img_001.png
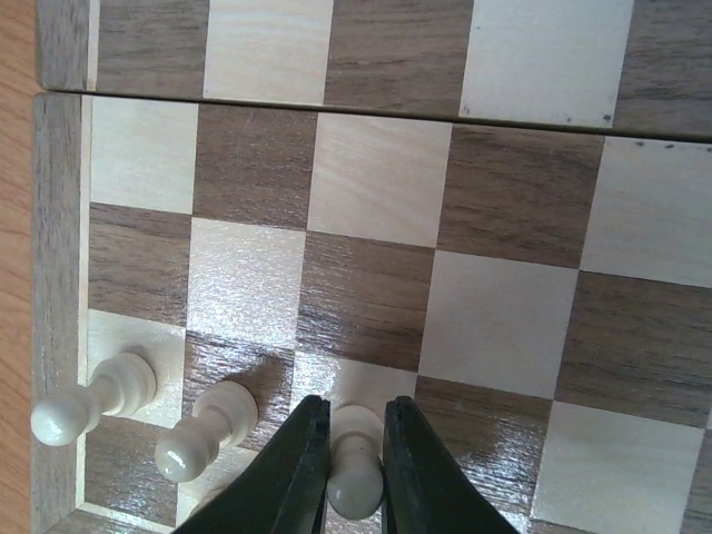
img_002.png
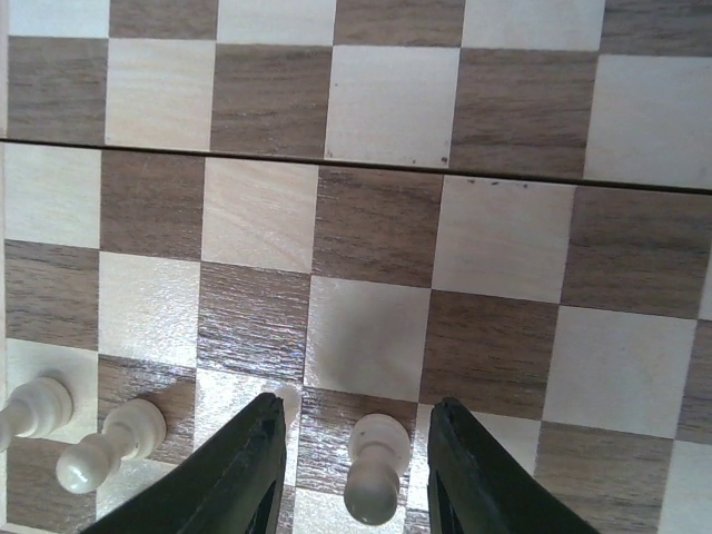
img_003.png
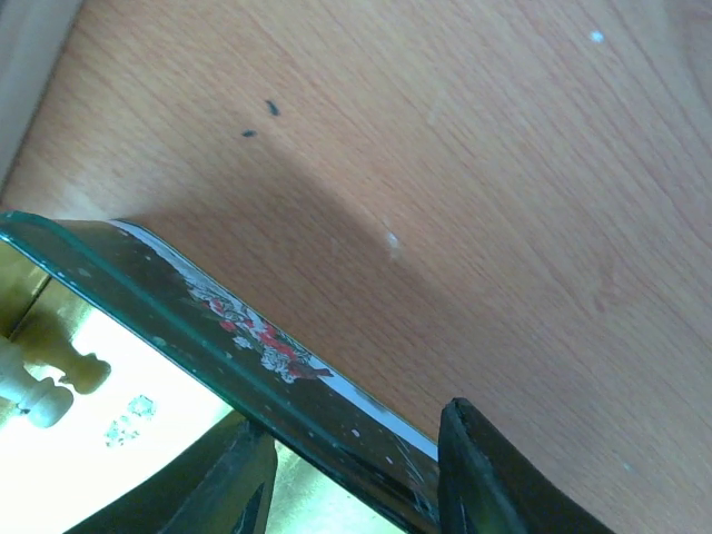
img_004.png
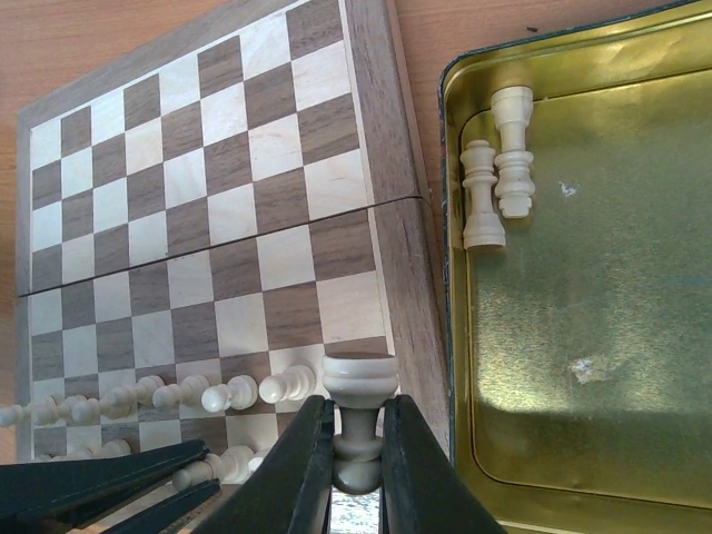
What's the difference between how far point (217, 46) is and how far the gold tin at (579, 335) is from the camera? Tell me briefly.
Estimated 7 cm.
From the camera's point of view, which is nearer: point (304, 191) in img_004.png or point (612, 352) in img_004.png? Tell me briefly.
Point (612, 352) in img_004.png is closest.
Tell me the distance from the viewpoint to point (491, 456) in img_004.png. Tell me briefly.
I'd say 19 cm.
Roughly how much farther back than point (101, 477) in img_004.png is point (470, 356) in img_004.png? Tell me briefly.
Approximately 4 cm.
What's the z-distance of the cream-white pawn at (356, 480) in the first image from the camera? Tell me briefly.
Maybe 8 cm.
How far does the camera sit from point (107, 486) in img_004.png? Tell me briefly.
Approximately 16 cm.
